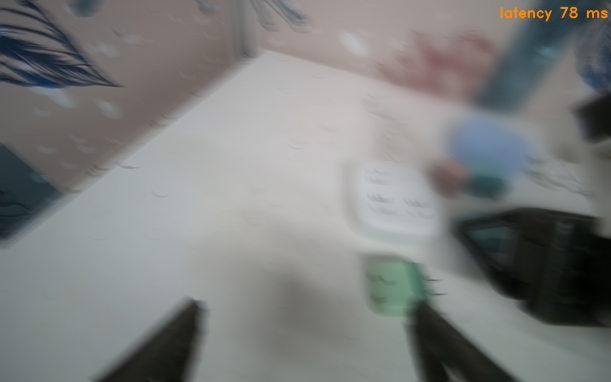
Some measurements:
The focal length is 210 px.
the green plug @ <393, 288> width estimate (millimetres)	50
